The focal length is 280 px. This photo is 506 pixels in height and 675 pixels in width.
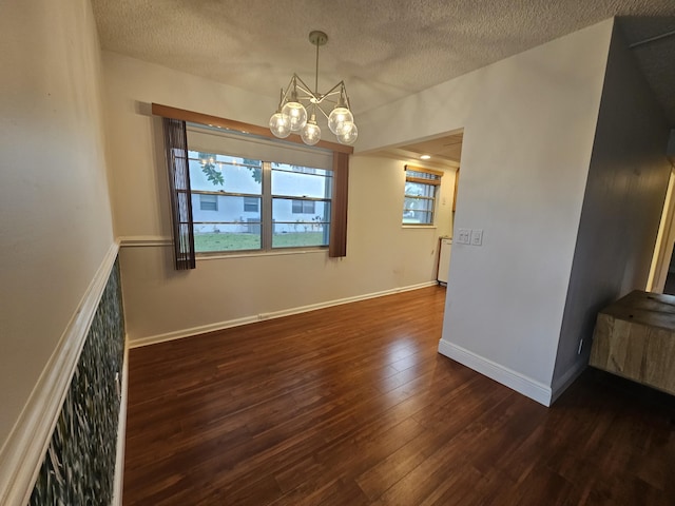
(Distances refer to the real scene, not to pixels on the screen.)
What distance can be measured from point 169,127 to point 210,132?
37 centimetres

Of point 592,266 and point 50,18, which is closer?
point 50,18

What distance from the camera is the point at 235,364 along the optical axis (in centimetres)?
239

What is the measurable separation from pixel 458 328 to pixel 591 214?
4.38 feet

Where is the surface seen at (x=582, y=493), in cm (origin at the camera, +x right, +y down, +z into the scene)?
(123, 121, 139)

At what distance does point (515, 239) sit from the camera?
213 centimetres

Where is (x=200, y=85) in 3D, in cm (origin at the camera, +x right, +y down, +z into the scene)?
(-128, -157, 260)

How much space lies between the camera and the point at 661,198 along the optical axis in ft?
11.3

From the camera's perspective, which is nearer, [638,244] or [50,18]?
[50,18]

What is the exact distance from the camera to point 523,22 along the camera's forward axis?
1.70 metres

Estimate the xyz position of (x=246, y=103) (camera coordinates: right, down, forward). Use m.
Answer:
(-0.94, -1.54, 2.85)

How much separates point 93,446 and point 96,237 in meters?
0.83

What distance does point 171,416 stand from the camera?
1.78m

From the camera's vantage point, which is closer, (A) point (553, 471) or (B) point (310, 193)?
(A) point (553, 471)

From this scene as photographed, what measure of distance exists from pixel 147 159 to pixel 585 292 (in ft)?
12.6

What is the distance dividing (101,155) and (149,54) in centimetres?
117

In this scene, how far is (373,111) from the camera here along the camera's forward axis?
3238 millimetres

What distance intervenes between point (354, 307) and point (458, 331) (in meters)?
1.59

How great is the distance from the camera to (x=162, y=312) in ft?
8.89

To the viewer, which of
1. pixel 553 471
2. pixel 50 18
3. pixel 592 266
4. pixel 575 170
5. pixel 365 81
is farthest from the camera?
pixel 365 81

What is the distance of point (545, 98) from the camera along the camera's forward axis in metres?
1.91

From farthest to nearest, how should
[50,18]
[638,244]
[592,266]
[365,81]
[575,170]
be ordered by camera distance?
[638,244], [365,81], [592,266], [575,170], [50,18]

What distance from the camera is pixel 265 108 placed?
2.96 m
